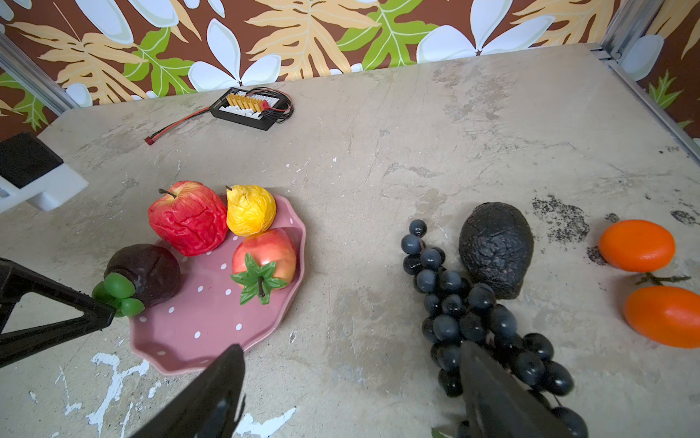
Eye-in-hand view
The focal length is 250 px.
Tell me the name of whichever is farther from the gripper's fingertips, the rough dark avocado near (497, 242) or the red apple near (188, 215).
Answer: the red apple
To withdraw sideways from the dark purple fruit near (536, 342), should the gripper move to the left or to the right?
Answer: left
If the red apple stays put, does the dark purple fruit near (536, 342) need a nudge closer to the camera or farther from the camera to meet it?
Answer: farther
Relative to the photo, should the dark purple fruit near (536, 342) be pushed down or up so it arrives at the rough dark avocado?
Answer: up
